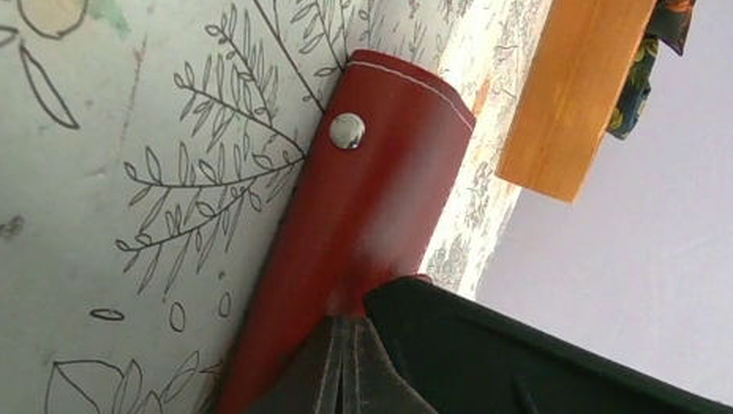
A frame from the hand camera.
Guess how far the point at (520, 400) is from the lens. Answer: Looks like 5.2 in.
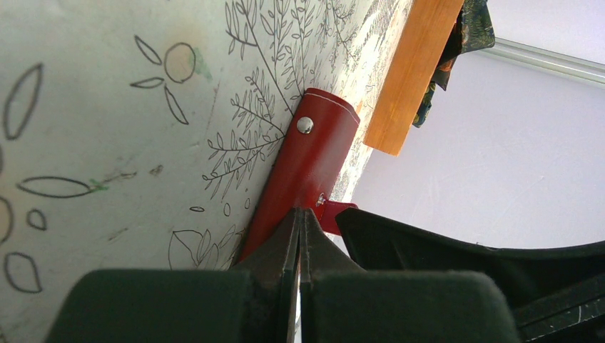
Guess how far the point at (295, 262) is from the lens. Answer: Looks like 3.3 in.
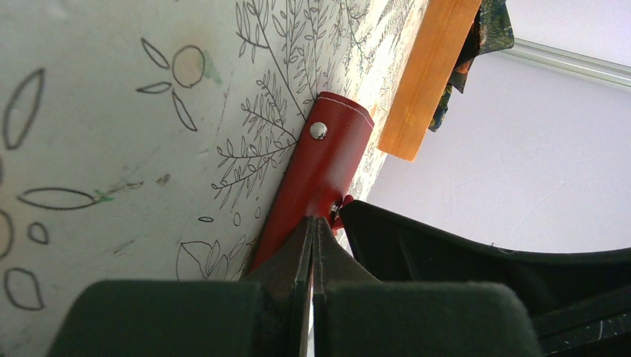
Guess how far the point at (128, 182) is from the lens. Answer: Looks like 2.2 in.
